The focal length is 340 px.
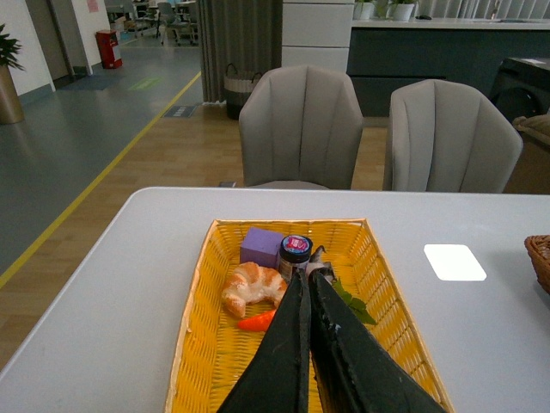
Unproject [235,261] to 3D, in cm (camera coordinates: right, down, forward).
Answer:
(-6.7, 8.7, 59.2)

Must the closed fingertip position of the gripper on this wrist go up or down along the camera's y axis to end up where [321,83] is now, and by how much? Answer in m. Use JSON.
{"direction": "up", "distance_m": 0.450}

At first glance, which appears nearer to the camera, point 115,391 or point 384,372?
point 384,372

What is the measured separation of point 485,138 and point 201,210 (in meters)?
0.973

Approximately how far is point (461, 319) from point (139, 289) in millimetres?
504

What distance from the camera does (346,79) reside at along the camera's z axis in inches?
44.18

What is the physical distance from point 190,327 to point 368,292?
26.8 centimetres

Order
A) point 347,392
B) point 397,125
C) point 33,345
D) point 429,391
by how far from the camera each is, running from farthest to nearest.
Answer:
point 397,125 → point 33,345 → point 429,391 → point 347,392

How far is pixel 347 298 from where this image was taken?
48.0 centimetres

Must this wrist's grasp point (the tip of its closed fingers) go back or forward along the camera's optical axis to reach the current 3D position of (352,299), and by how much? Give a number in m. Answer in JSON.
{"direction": "forward", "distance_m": 0.373}

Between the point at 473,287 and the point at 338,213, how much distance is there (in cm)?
29.5

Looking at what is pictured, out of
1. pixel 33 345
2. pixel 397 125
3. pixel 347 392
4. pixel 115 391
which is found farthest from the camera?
pixel 397 125

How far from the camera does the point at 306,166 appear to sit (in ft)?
4.364

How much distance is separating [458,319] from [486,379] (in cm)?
9.3

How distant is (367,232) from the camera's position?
1.925 feet

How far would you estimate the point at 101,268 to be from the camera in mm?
602

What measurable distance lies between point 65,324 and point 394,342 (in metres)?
0.464

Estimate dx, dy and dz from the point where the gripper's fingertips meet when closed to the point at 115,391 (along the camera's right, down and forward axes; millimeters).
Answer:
(-202, 198, 310)

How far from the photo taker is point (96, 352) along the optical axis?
1.506 feet

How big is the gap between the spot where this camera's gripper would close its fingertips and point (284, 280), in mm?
426

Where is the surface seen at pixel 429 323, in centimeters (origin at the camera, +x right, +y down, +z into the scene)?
(22.7, 16.6, 50.1)

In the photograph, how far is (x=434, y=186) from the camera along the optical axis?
4.052 feet

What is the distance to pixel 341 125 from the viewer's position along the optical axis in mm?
1163

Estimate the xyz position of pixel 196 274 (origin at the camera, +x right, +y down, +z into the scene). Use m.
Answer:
(-0.109, 0.089, 0.477)

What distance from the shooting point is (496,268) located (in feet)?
2.006

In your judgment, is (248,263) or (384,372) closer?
(384,372)

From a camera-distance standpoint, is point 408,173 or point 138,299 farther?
point 408,173
